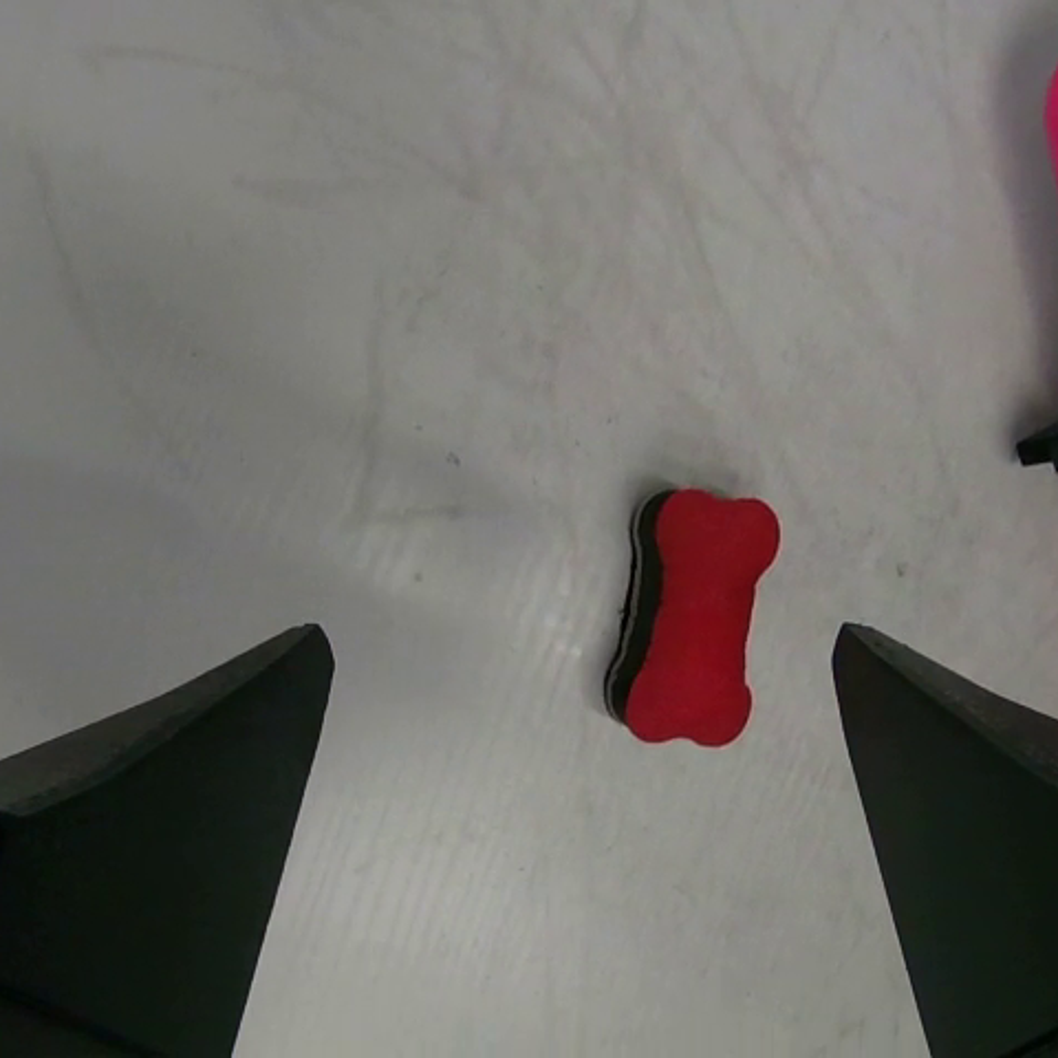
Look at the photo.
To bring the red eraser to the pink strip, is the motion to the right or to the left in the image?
right
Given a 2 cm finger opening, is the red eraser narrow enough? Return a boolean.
false
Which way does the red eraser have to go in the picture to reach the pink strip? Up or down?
up
